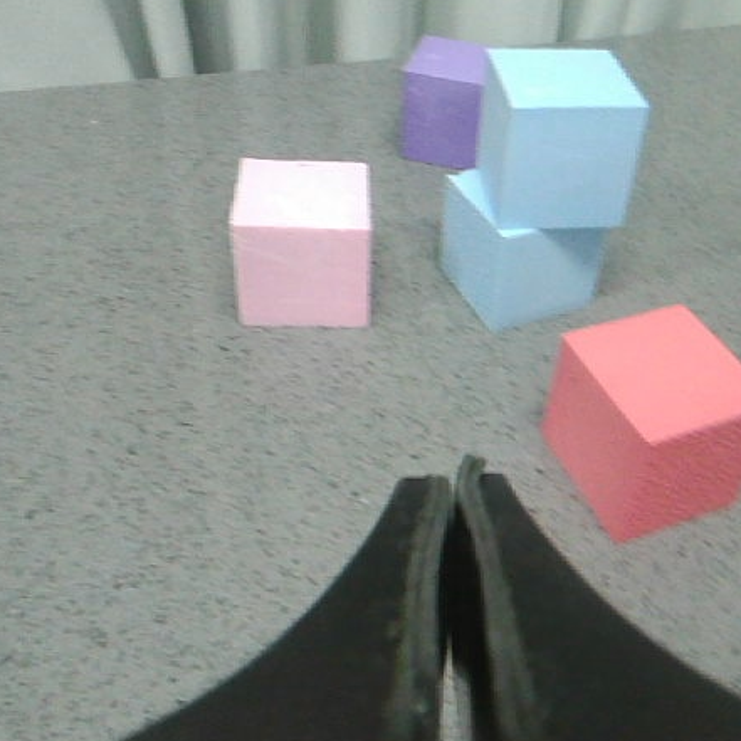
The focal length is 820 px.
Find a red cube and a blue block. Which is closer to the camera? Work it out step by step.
Red cube: pixel (659, 419), depth: about 30.0 cm
Blue block: pixel (567, 115), depth: about 35.0 cm
Comparison: 30.0 < 35.0
Answer: red cube
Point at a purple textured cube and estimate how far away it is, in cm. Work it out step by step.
Position in the image: (446, 69)
Endpoints: (433, 163), (448, 38)
Apparent span = sqrt((448 - 433)^2 + (163 - 38)^2) = 126 px
Physical span: about 8.2 cm
Depth = focal length * physical span / apparent span = 820 * 8.2 / 126 = 53.4 cm
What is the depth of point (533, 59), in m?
0.383
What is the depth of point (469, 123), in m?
0.521
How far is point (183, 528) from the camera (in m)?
0.319
